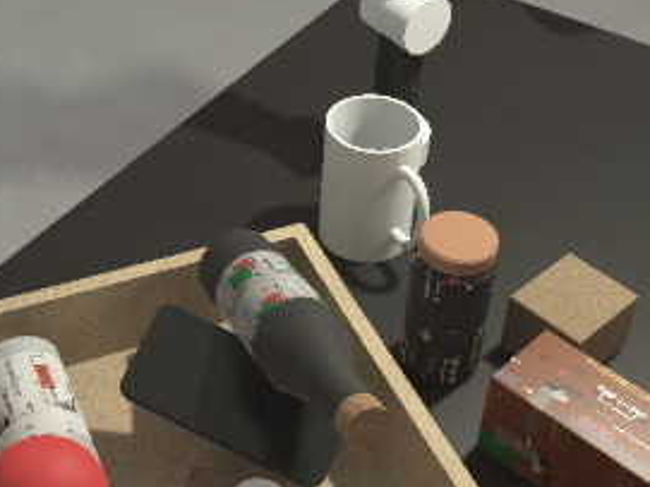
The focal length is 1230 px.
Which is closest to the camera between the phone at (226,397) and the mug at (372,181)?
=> phone
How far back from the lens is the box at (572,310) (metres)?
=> 0.920
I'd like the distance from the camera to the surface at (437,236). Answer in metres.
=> 0.862
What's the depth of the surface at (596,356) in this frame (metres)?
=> 0.935
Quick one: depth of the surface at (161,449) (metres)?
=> 0.864
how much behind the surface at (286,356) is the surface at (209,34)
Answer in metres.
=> 1.830
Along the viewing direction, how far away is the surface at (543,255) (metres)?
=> 1.044
